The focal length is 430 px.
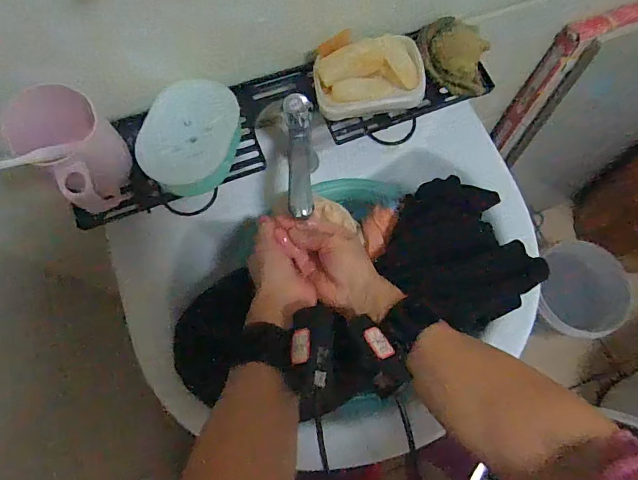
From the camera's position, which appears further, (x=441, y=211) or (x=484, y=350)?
(x=441, y=211)

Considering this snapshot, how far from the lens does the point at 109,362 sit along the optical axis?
1.581 feet

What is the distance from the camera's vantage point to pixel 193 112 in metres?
0.449

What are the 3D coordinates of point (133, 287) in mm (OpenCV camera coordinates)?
(-220, 56, 513)

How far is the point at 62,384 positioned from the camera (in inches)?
17.59

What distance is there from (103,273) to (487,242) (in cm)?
45.8

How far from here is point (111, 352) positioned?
1.597 ft

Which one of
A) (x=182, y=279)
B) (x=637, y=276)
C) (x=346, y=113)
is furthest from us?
(x=637, y=276)

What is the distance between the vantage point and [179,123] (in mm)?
444

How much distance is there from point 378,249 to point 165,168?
0.254m

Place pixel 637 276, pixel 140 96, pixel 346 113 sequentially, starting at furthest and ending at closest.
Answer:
pixel 637 276, pixel 346 113, pixel 140 96

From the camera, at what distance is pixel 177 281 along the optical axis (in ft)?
1.774

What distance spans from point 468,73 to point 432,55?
0.050m

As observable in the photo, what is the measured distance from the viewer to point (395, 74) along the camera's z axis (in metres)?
0.457

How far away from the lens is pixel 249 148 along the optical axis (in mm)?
474

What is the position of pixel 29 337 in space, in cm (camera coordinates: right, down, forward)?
(-29.1, 9.7, 43.7)

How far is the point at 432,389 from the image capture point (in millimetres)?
353

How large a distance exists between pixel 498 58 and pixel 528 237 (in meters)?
0.528

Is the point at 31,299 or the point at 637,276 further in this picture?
the point at 637,276

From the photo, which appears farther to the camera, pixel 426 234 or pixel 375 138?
pixel 375 138

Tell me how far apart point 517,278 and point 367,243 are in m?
0.187

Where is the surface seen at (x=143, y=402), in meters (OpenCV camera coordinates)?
(-0.198, 0.183, 0.489)

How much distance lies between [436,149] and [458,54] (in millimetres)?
137
